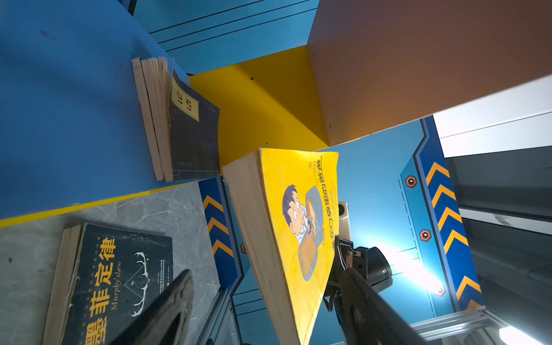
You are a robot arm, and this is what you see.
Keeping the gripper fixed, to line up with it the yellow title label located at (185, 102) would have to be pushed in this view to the right.
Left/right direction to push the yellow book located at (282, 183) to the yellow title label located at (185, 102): left.
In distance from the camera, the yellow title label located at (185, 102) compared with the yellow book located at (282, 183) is farther.
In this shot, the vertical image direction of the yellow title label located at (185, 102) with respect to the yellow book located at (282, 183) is up.
